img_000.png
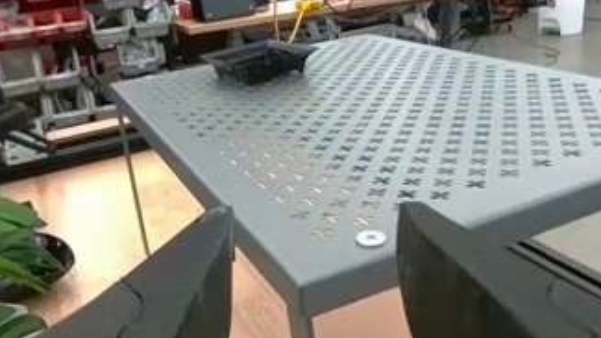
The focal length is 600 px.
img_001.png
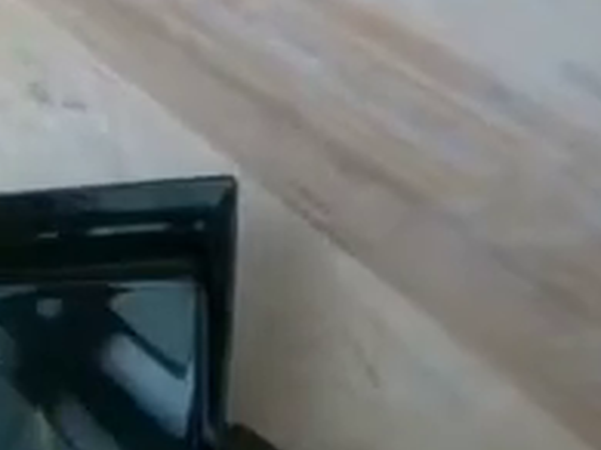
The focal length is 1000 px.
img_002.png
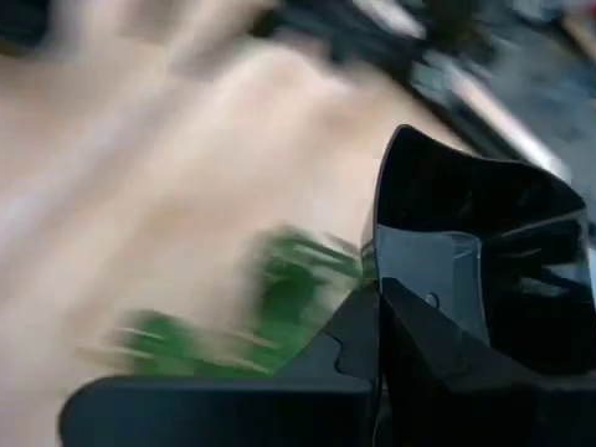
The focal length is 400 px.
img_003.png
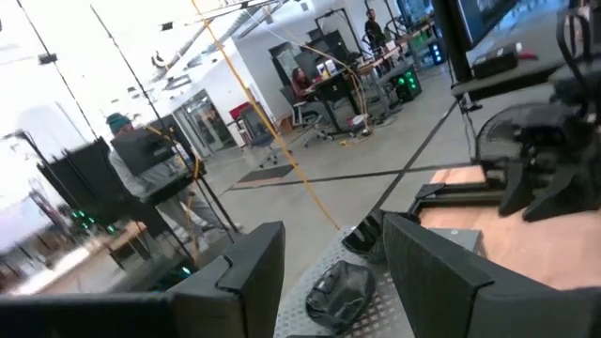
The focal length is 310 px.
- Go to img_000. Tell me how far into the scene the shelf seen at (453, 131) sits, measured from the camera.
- Approximately 281 mm.
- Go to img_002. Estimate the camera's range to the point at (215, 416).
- Approximately 37 mm.
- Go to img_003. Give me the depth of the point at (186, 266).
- Approximately 2293 mm.
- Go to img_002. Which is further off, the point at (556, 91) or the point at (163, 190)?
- The point at (556, 91).
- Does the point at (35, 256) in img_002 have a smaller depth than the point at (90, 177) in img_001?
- No.
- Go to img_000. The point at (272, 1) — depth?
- Approximately 2489 mm.
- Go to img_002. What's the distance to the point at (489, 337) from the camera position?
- Approximately 148 mm.
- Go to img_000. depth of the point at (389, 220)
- Approximately 210 mm.
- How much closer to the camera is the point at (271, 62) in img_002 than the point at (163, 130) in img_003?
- 2183 mm.
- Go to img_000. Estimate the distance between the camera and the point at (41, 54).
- Approximately 2128 mm.
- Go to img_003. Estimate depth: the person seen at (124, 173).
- Approximately 2482 mm.
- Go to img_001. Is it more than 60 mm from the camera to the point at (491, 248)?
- Yes.
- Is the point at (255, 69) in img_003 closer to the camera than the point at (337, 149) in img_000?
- No.
